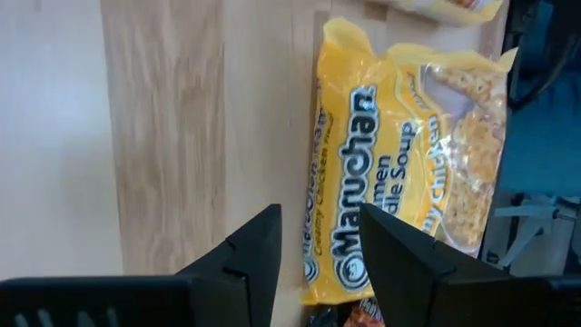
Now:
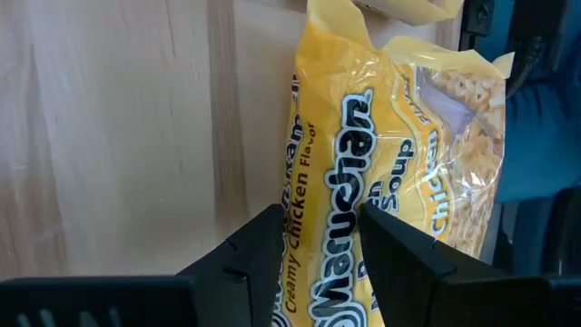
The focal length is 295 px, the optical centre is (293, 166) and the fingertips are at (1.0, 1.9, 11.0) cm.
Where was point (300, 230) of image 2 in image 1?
[323, 190]
